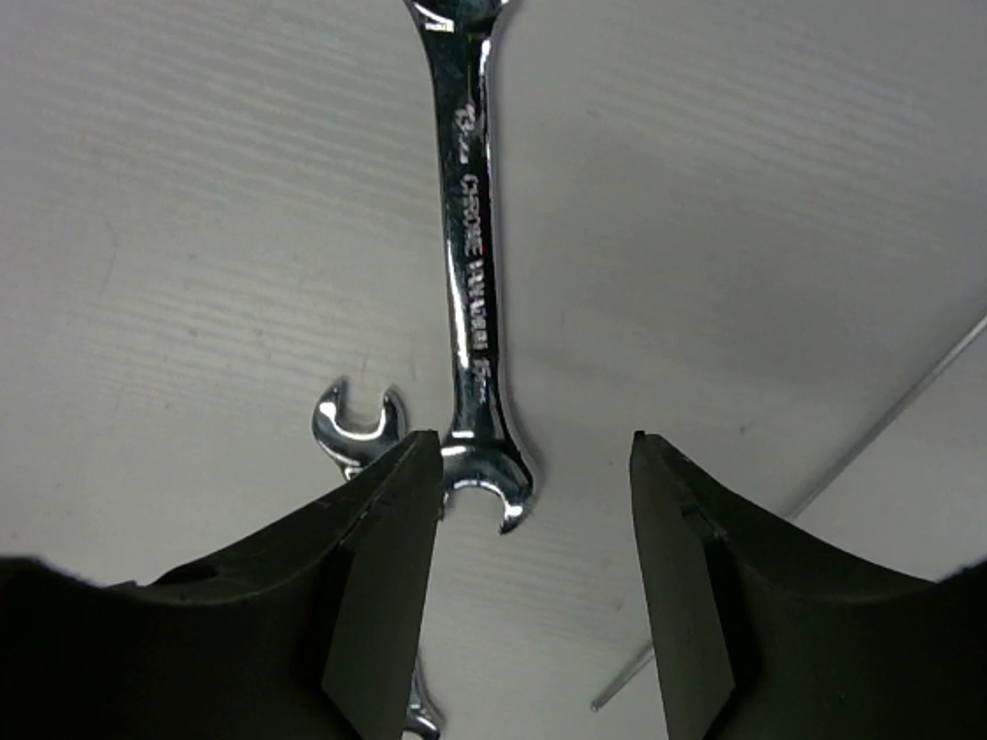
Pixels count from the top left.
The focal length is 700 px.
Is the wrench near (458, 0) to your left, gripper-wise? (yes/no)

yes

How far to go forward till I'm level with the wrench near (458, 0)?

68 mm

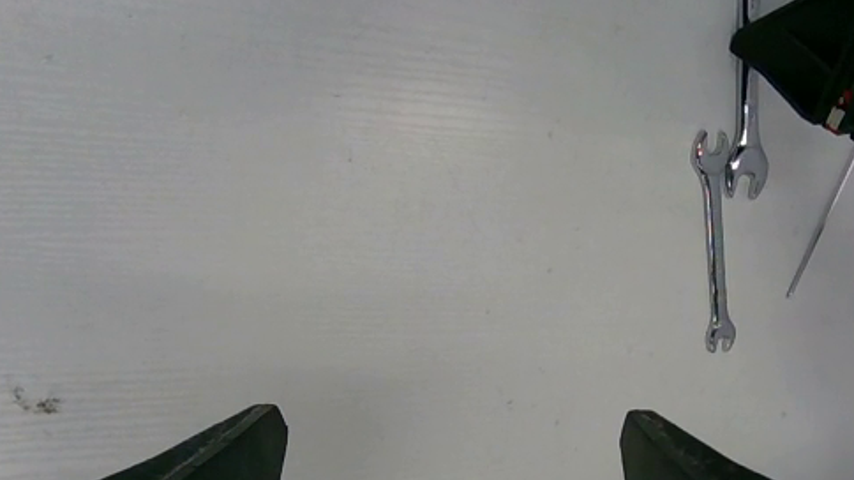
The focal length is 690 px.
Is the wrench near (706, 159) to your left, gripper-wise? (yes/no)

no

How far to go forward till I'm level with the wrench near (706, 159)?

238 mm

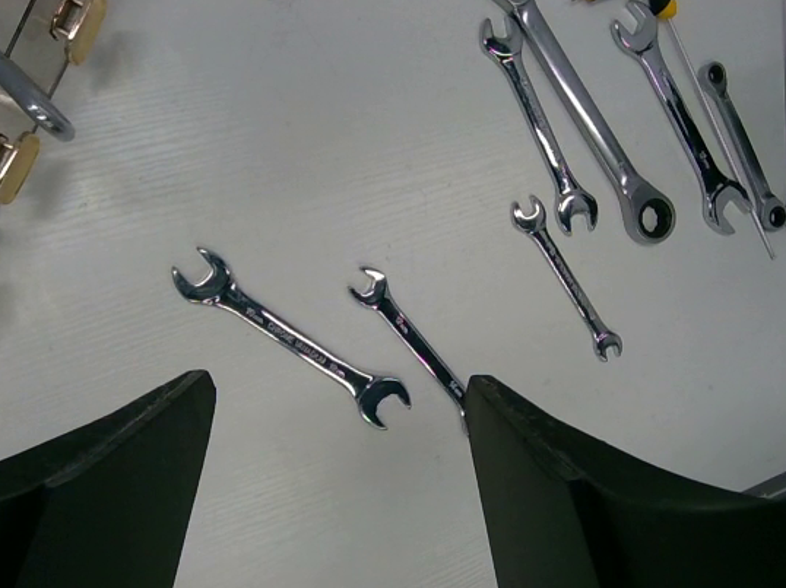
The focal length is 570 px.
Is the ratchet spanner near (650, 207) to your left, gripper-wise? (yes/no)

no

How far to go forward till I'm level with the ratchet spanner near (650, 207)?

241 mm

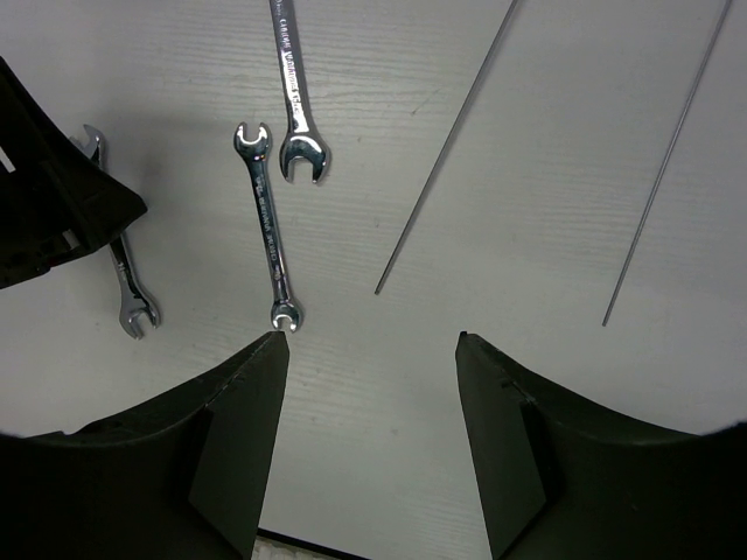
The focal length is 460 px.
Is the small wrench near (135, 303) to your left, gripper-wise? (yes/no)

yes

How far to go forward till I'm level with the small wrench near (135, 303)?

110 mm

